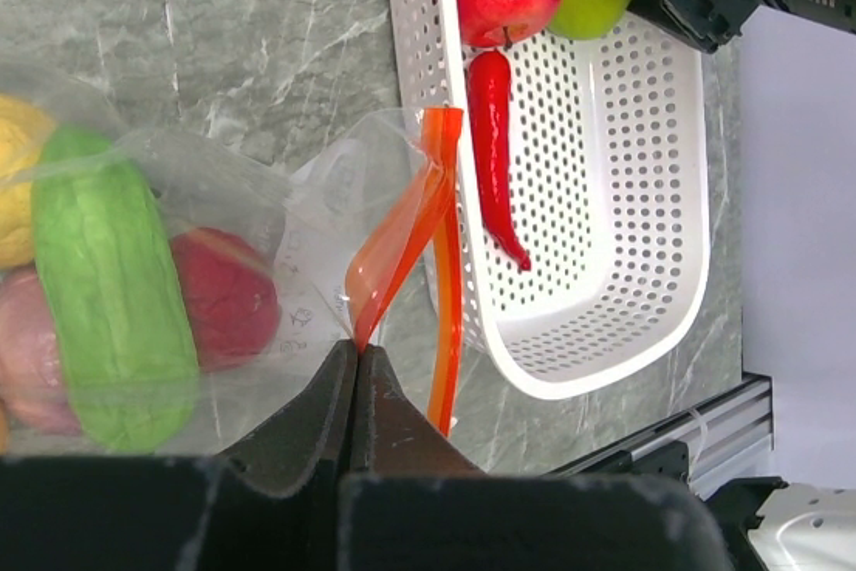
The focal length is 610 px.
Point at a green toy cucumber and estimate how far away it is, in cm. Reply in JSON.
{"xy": [113, 290], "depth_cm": 22.0}
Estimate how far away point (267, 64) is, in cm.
35.2
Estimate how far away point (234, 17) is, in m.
0.340
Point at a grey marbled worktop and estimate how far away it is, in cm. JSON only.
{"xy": [205, 3], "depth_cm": 33.0}
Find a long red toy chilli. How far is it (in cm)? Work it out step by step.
Position in the image: (497, 144)
Opposite edges: (485, 53), (506, 255)
Span in the image = √((506 - 485)² + (255 - 53)²) = 203 px
Physical span ≈ 14.1 cm
Distance from the camera = focal length × physical span / span in the image = 610 × 14.1 / 203 = 42.4 cm
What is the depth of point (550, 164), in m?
0.482
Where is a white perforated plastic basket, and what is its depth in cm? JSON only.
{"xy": [623, 297], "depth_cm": 50.0}
